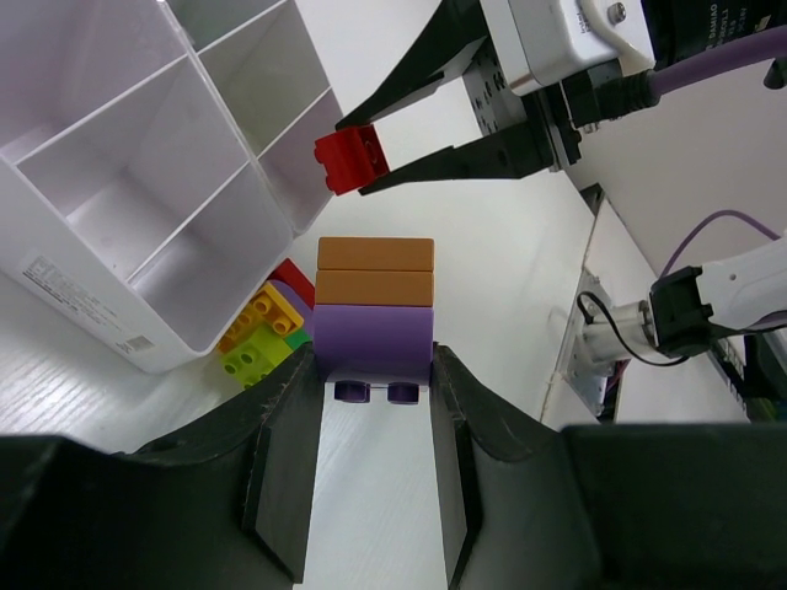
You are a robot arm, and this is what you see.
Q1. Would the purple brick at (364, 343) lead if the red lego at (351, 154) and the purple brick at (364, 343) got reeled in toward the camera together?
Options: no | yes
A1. yes

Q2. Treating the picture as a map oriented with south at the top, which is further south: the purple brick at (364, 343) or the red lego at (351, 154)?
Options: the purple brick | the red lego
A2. the red lego

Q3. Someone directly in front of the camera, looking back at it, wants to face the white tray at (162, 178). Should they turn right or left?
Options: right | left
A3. right

